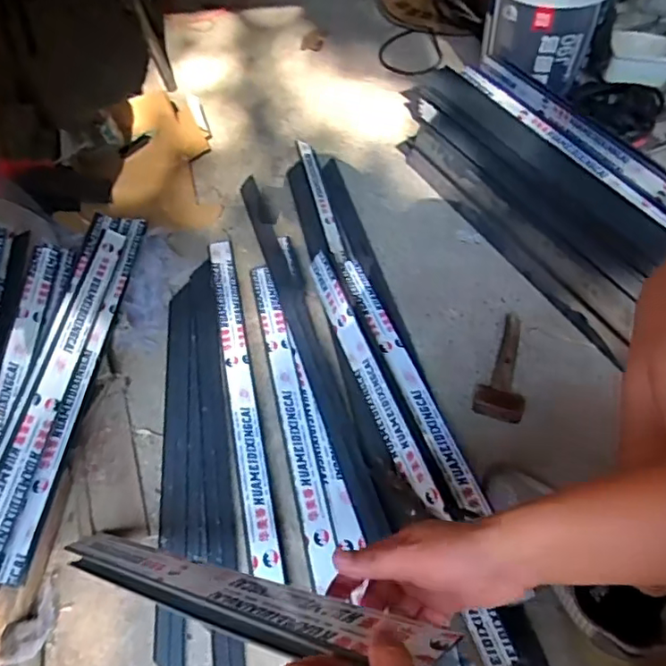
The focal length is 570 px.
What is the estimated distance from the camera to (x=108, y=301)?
1.085 metres

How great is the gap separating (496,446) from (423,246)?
46.7 cm

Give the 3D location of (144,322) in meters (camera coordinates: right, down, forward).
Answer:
(-0.375, -0.022, 1.129)

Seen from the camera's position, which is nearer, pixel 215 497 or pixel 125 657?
pixel 125 657

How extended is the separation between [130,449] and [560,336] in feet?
2.573

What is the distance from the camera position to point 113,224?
46.65 inches

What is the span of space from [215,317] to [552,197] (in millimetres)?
717

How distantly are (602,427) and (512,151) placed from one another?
621 millimetres

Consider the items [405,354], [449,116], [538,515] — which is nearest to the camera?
[538,515]

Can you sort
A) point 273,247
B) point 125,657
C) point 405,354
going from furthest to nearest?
point 273,247
point 405,354
point 125,657

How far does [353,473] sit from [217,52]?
1.580m

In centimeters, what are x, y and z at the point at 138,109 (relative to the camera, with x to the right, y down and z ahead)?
(-53.1, -60.8, 152.3)

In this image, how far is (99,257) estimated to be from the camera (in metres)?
1.112

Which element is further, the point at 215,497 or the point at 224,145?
the point at 224,145

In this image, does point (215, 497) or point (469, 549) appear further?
point (215, 497)

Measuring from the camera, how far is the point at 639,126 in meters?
1.424

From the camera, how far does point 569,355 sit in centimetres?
101.8

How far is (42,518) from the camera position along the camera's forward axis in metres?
0.860

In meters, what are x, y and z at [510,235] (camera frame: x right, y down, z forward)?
(0.364, -0.202, 1.180)

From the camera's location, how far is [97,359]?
1.028m

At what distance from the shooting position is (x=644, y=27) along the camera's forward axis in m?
1.727

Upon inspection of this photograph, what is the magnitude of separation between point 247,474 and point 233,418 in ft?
0.346

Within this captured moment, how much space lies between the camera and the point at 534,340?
1.029 metres
